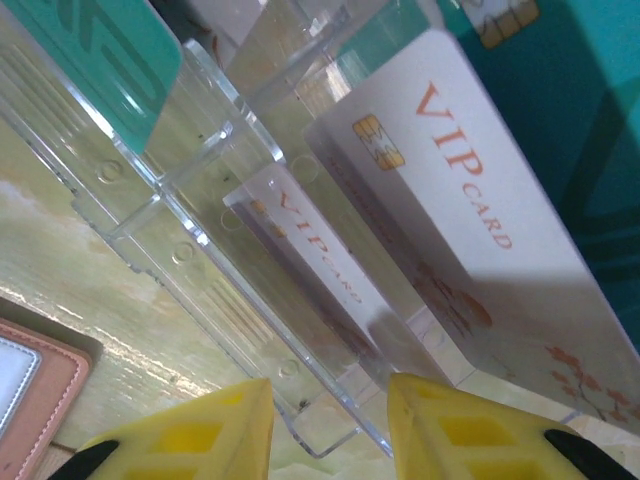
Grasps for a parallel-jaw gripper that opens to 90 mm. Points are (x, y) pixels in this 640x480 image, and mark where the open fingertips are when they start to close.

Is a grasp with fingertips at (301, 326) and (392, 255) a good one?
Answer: Yes

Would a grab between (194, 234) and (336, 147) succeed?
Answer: Yes

